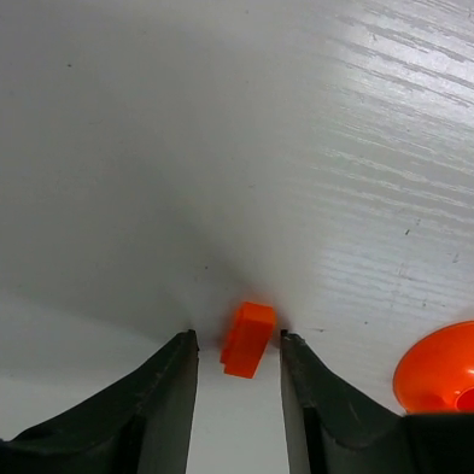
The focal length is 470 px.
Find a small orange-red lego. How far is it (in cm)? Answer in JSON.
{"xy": [255, 323], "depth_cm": 13.7}
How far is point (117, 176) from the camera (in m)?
0.119
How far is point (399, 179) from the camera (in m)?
0.123
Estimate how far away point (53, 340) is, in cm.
14.9
